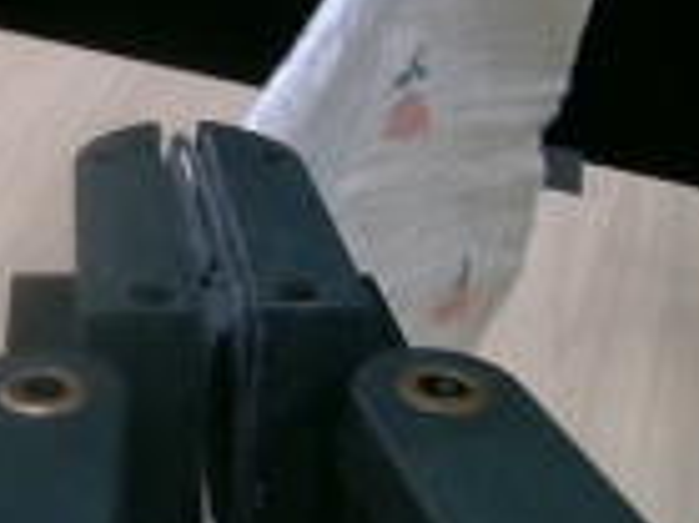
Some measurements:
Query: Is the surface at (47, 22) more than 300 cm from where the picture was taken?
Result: No
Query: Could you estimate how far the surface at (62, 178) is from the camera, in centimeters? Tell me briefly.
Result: Maybe 56.8 cm.
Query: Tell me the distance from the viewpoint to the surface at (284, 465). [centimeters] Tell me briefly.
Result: About 8.3 cm from the camera.
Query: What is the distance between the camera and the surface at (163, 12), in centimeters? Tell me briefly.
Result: It's roughly 124.9 cm from the lens.
